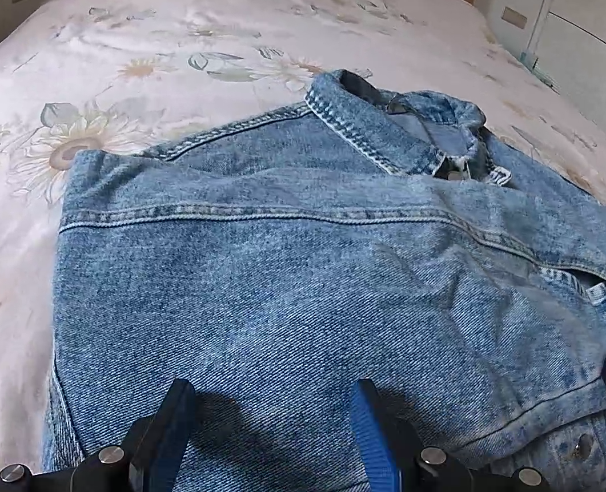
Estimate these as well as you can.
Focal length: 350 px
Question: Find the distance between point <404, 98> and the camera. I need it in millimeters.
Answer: 340 mm.

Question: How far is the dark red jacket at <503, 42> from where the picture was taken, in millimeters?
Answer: No dark red jacket visible.

